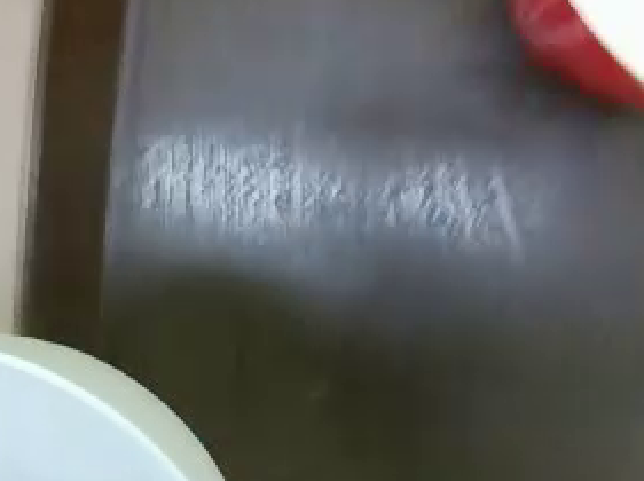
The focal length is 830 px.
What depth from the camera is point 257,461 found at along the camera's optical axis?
0.856 ft

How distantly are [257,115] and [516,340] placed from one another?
10.6 centimetres

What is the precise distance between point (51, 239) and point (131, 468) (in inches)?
4.31

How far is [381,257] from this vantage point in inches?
10.02

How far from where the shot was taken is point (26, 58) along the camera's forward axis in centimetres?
25.5

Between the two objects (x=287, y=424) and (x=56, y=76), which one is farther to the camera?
(x=287, y=424)

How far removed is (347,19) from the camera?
0.249 meters

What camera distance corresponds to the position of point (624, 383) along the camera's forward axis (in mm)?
256

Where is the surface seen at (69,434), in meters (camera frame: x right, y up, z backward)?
(-0.048, -0.036, -0.150)

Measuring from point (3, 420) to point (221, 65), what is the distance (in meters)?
0.138

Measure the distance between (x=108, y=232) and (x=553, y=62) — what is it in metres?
0.148

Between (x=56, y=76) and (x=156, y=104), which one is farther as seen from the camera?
(x=156, y=104)

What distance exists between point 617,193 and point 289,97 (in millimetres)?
105

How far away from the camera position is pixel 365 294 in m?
0.255

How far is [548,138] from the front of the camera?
0.250 meters

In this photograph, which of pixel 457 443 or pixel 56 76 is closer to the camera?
pixel 56 76

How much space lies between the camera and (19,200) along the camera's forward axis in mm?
258

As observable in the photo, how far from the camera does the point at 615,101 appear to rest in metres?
0.248

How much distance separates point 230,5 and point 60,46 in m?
0.053

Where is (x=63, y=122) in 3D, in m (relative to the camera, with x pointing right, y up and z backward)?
(-0.076, 0.037, -0.238)

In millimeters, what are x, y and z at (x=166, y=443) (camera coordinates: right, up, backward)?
(-25, -32, -129)
